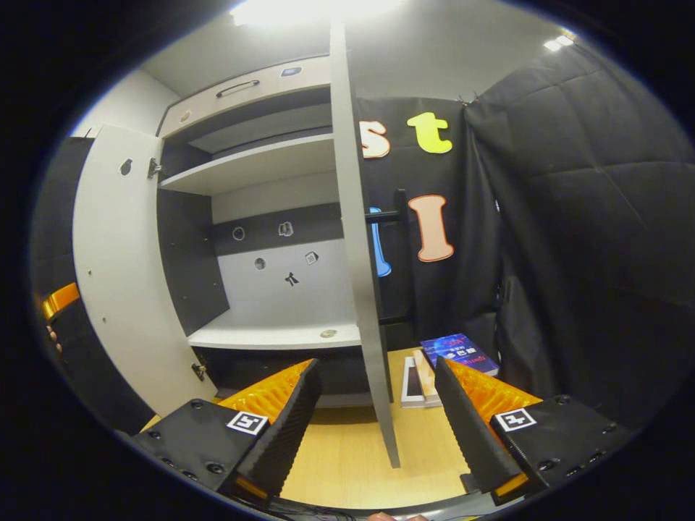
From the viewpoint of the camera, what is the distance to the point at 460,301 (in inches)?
36.98

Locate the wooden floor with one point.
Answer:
[339, 456]

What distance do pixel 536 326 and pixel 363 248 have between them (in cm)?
97.8

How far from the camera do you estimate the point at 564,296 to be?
0.519 metres

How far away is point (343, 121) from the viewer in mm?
127

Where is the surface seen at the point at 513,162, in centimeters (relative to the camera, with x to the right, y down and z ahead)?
(61.3, -43.6, 64.1)

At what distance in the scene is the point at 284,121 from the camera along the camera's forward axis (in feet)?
1.703

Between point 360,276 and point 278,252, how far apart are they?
591 millimetres

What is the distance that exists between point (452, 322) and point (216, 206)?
43.08 inches

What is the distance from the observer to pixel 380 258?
88.2 cm

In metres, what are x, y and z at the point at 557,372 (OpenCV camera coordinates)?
(0.804, 0.504, 0.518)

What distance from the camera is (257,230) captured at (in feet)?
2.243

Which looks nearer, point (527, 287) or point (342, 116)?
point (342, 116)

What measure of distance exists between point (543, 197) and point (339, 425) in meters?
1.069

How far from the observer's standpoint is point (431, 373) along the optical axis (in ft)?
1.912

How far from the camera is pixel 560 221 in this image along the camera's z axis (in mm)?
486

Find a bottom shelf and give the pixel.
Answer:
(274, 336)

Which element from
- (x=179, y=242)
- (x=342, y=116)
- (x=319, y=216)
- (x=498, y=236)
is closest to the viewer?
(x=342, y=116)
